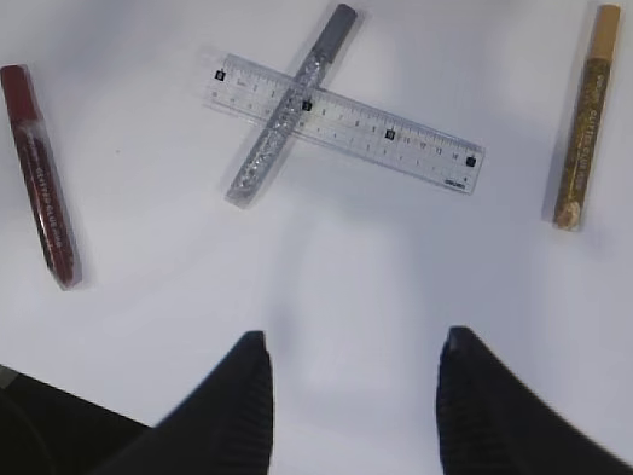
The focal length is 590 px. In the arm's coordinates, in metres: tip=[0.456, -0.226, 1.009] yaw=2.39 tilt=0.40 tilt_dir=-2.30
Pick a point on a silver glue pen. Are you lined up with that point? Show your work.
Silver glue pen: at (291, 104)
Going straight down, the gripper lands at: (349, 253)
Error right in the picture ≈ -0.032 m
Error up in the picture ≈ 0.087 m
Picture right, in the arm's axes = (cos(yaw), sin(yaw)) = (cos(2.39), sin(2.39)) = (-0.731, 0.683)
Picture up, in the arm's axes = (-sin(yaw), cos(yaw)) = (-0.683, -0.731)
Move = error right × picture right + error up × picture up = -0.032 × (-0.731, 0.683) + 0.087 × (-0.683, -0.731) = (-0.036, -0.085) m
Target = tip + move = (0.456, -0.226) + (-0.036, -0.085) = (0.420, -0.311) m
Distance to move = √((-0.036)² + (-0.085)²) = 0.092 m
Lined up (within 0.02 m)? 0.092 ≥ 0.02, so no
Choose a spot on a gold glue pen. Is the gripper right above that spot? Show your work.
Gold glue pen: at (587, 113)
Going straight down, the gripper lands at: (349, 253)
Error right in the picture ≈ 0.136 m
Error up in the picture ≈ 0.080 m
Picture right, in the arm's axes = (cos(yaw), sin(yaw)) = (cos(2.39), sin(2.39)) = (-0.731, 0.683)
Picture up, in the arm's axes = (-sin(yaw), cos(yaw)) = (-0.683, -0.731)
Move = error right × picture right + error up × picture up = 0.136 × (-0.731, 0.683) + 0.080 × (-0.683, -0.731) = (-0.154, 0.034) m
Target = tip + move = (0.456, -0.226) + (-0.154, 0.034) = (0.302, -0.192) m
Distance to move = √((-0.154)² + 0.034²) = 0.158 m
Lined up (within 0.02 m)? 0.158 ≥ 0.02, so no
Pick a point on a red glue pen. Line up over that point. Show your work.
Red glue pen: at (40, 172)
Going straight down, the gripper lands at: (349, 253)
Error right in the picture ≈ -0.172 m
Error up in the picture ≈ 0.048 m
Picture right, in the arm's axes = (cos(yaw), sin(yaw)) = (cos(2.39), sin(2.39)) = (-0.731, 0.683)
Picture up, in the arm's axes = (-sin(yaw), cos(yaw)) = (-0.683, -0.731)
Move = error right × picture right + error up × picture up = -0.172 × (-0.731, 0.683) + 0.048 × (-0.683, -0.731) = (0.093, -0.153) m
Target = tip + move = (0.456, -0.226) + (0.093, -0.153) = (0.549, -0.379) m
Distance to move = √(0.093² + (-0.153)²) = 0.179 m
Lined up to begin with (within 0.02 m)? 0.179 ≥ 0.02, so no
